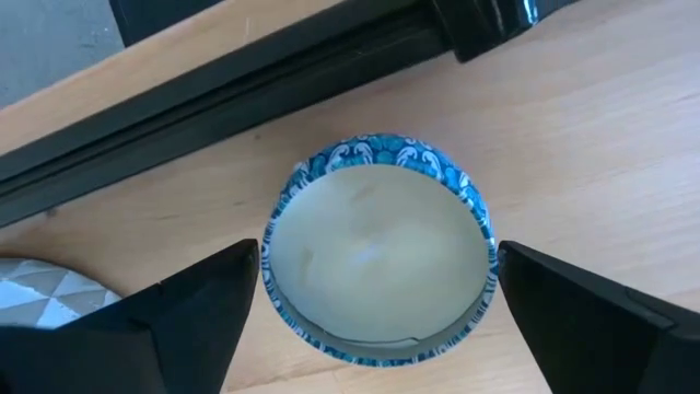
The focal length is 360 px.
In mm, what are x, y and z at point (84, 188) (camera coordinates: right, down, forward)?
(-82, -2, 110)

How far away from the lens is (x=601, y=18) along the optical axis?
0.315 ft

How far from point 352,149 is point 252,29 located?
2.16 inches

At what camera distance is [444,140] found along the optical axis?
0.364 feet

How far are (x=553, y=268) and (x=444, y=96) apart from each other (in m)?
0.056

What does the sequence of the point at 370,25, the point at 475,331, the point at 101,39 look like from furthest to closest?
the point at 101,39
the point at 475,331
the point at 370,25

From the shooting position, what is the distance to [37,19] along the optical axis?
99.2cm

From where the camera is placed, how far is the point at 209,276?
7.9 centimetres

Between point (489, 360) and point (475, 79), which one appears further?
point (489, 360)

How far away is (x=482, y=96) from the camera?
0.347 feet

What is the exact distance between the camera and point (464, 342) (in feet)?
0.439

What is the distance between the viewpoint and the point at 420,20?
86 millimetres

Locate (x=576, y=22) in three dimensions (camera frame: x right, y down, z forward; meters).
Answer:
(0.063, -0.048, 0.097)

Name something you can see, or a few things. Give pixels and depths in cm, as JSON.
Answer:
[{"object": "blue-and-white patterned round candle holder", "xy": [376, 251], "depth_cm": 9.4}]

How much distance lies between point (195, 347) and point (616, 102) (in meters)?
0.127

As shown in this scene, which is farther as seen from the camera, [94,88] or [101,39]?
[101,39]

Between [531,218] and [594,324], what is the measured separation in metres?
0.050

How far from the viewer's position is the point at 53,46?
39.77 inches
